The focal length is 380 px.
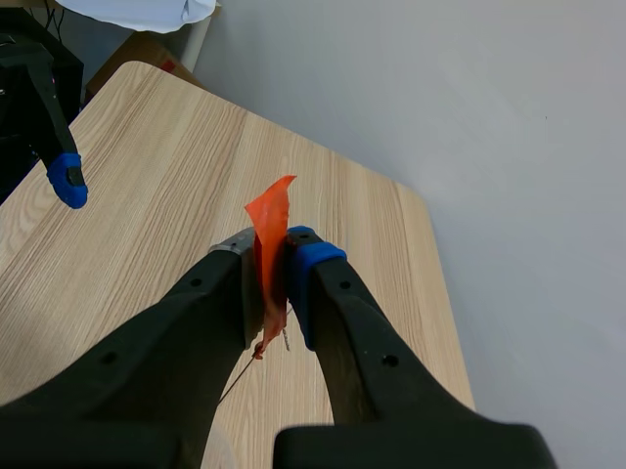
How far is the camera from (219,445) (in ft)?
1.12

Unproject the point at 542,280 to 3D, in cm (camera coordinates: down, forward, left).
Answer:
(9.5, 73.9, -43.6)

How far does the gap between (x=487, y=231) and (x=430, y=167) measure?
170 millimetres

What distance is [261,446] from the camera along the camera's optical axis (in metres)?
0.36

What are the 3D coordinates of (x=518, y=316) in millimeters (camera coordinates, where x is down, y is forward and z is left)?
(176, 793, -418)

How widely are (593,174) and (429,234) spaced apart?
0.28 m

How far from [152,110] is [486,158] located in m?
0.58

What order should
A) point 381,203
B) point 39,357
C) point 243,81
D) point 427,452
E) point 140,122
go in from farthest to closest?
point 243,81 → point 381,203 → point 140,122 → point 39,357 → point 427,452

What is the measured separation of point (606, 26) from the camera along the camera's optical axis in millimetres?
542

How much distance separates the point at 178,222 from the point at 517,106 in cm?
57.6

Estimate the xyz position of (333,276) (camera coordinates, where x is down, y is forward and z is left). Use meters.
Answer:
(0.011, 0.095, -0.004)

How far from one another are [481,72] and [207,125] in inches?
18.37

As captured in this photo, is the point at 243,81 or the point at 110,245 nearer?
the point at 110,245

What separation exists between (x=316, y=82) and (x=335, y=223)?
0.37 m

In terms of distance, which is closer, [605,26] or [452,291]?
[605,26]

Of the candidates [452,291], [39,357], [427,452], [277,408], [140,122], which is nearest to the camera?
[427,452]

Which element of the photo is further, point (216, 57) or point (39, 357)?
point (216, 57)

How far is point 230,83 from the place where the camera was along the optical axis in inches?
37.56

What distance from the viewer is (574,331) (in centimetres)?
74.2

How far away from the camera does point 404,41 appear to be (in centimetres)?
68.5

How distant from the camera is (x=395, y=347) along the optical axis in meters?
0.07

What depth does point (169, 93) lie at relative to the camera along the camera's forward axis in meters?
0.60

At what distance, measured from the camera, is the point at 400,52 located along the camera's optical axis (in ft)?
2.29
